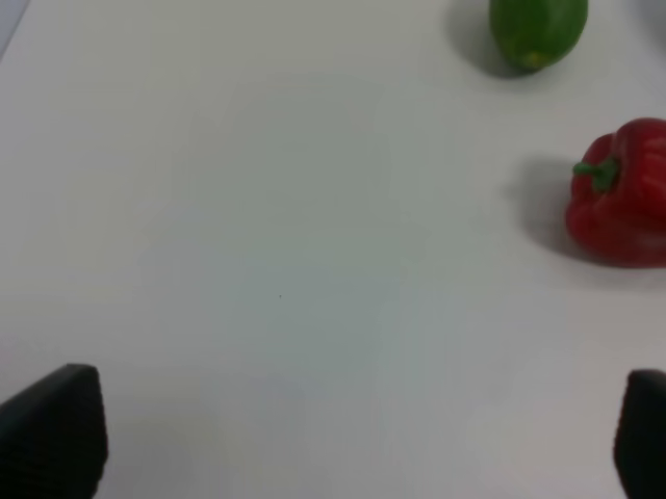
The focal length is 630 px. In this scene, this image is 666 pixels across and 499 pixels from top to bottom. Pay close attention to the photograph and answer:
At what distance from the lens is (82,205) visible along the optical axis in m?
0.41

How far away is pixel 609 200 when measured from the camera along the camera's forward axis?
13.85 inches

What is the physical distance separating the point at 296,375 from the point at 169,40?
0.899ft

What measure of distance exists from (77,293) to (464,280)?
23.5 cm

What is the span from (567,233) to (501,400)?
125 mm

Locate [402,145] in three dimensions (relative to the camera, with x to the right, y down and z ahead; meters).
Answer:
(0.044, -0.076, 0.441)

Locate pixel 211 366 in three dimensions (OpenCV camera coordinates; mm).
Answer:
(-73, 65, 364)

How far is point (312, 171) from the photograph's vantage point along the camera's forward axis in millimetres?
427

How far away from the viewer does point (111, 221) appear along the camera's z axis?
402mm

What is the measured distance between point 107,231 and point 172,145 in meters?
0.07

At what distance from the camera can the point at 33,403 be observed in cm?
10.2

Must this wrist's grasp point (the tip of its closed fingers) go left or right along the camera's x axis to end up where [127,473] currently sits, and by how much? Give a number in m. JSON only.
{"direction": "left", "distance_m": 0.115}

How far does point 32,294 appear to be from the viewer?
1.236 ft

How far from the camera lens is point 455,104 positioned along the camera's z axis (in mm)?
460

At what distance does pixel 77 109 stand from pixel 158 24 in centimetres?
9.5

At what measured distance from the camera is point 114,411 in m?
0.35

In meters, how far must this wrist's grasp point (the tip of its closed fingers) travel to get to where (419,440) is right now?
0.24

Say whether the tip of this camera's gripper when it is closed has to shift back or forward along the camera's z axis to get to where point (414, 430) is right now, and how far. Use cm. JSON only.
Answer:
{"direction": "forward", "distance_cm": 22.7}

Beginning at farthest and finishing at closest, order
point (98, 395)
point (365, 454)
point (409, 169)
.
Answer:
1. point (409, 169)
2. point (365, 454)
3. point (98, 395)

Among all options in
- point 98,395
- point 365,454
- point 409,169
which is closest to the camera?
point 98,395

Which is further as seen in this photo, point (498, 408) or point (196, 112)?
point (196, 112)

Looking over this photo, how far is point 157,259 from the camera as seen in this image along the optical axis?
39.2 cm

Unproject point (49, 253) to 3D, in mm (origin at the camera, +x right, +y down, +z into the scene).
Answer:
(-177, 0, 390)

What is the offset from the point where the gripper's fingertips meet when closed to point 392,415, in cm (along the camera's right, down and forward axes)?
(2.7, 6.1, 23.1)

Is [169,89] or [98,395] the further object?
[169,89]

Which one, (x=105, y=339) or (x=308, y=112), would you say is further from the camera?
(x=308, y=112)

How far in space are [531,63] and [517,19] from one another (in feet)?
0.11
